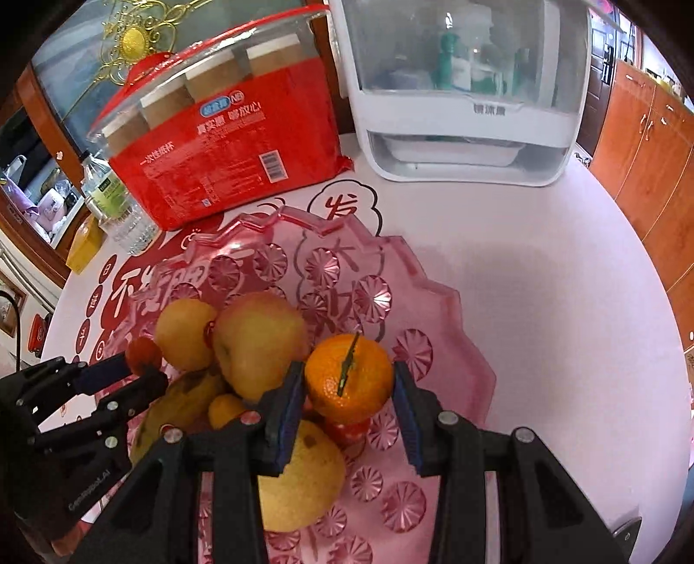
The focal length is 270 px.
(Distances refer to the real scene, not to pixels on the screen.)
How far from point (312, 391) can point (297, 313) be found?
0.206ft

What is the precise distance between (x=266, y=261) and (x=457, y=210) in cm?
19.3

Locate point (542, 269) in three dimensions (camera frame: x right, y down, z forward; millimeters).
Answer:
(180, -27, 197)

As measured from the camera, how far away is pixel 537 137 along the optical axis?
0.570 ft

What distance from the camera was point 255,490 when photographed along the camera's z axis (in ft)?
0.17

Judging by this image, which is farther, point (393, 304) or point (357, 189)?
point (357, 189)

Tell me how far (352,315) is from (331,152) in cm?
21.3

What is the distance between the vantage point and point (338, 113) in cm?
32.2

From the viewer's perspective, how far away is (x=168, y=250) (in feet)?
1.00

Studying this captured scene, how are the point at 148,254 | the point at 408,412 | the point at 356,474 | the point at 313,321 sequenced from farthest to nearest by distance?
the point at 148,254
the point at 313,321
the point at 356,474
the point at 408,412

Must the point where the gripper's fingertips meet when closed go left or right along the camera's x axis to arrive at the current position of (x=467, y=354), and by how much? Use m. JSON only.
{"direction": "right", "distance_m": 0.055}

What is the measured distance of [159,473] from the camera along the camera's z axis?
0.05 m

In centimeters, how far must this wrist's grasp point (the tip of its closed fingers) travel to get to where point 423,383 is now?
4.0

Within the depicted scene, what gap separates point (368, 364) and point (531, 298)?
0.565 ft

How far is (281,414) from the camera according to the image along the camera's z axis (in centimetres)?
8.1

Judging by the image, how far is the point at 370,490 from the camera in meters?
0.12

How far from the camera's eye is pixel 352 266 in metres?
0.17

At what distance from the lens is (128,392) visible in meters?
0.10

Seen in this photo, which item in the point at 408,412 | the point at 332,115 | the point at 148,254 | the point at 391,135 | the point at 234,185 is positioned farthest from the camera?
the point at 148,254

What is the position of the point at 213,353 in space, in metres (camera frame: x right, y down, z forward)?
(-0.093, 0.038, 0.164)

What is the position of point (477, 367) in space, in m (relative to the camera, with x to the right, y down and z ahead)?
(0.059, 0.031, 0.107)

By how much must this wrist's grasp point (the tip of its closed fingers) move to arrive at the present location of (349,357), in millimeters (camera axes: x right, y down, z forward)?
(0, -14, -28)

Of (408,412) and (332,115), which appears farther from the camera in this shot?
(332,115)

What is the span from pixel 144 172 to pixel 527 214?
446 millimetres

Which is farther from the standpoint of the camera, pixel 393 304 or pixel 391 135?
pixel 391 135

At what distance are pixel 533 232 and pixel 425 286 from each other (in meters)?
0.18

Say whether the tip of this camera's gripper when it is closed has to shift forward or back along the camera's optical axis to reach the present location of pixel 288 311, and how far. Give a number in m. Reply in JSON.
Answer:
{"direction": "forward", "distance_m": 0.023}
